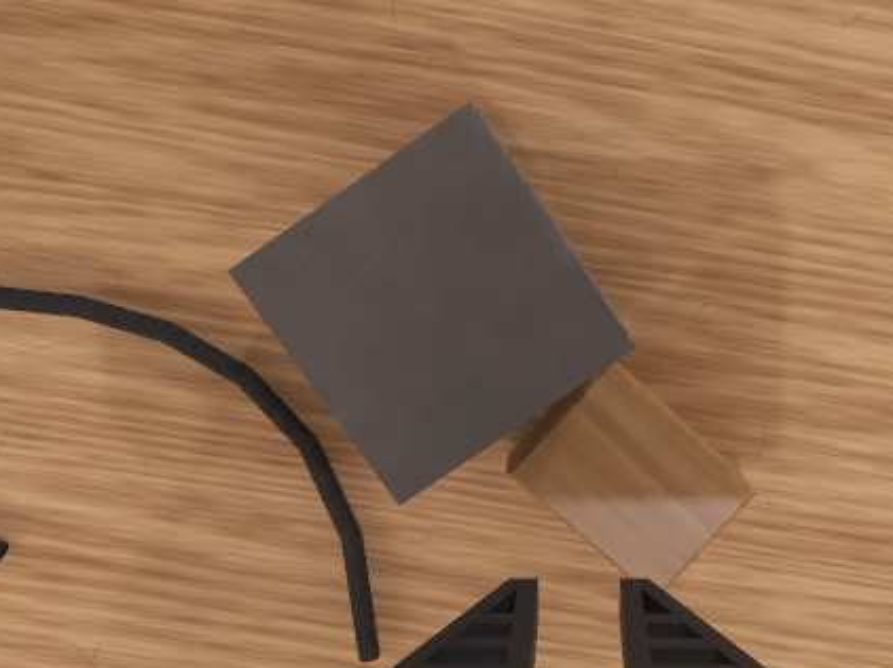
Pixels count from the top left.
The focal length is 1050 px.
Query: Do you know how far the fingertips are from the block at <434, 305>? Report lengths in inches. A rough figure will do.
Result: 2
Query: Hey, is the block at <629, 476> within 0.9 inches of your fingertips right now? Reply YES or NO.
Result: NO
